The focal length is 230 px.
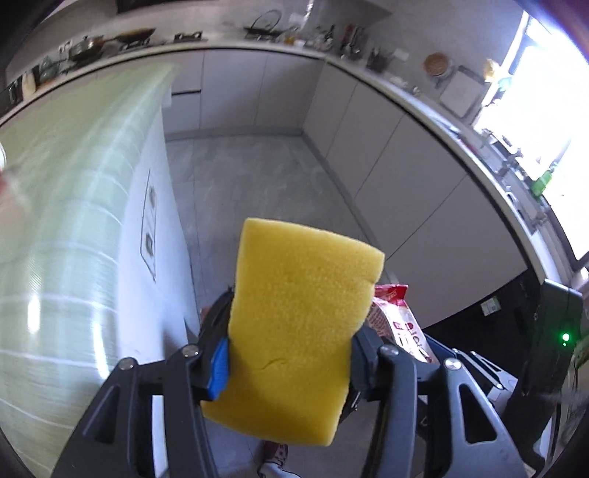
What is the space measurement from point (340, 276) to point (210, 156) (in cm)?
160.9

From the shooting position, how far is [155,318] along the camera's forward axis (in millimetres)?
282

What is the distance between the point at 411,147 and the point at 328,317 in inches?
42.19

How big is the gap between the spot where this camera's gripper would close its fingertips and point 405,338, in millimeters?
96

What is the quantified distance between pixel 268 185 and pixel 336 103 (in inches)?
29.11

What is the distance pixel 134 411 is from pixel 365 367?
0.260 ft

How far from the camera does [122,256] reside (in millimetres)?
196

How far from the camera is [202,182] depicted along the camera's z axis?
1.285 metres

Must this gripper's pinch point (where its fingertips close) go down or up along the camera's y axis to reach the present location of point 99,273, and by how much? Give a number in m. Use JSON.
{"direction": "up", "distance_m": 0.023}

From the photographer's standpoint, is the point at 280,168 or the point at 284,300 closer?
the point at 284,300

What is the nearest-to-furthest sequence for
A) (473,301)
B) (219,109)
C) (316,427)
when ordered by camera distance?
1. (316,427)
2. (473,301)
3. (219,109)

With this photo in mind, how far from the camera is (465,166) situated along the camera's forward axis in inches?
24.67

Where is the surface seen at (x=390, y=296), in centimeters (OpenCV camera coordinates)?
(9.1, 4.1, 18.4)

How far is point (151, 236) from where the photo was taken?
0.336 metres

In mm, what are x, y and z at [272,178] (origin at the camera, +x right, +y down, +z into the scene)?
(-102, -480, 1434)

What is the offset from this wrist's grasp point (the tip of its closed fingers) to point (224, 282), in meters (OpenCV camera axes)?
(-0.287, 0.108, 0.859)

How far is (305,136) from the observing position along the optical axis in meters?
1.736

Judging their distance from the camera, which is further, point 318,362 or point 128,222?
point 128,222

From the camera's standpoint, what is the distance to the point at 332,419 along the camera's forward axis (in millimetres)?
78

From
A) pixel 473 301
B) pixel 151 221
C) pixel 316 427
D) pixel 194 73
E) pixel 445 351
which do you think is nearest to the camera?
pixel 316 427

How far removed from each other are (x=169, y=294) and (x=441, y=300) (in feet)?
3.517

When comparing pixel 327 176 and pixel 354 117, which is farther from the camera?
pixel 327 176

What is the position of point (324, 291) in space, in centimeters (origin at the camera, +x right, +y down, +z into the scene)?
(1.5, 1.6, 8.9)

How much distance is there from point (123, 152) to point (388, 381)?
0.743 ft

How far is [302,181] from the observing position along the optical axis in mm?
1480

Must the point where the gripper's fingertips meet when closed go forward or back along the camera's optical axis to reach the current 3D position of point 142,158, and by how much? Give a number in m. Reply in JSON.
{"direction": "forward", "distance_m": 0.165}

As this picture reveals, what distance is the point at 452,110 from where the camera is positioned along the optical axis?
3.056 ft
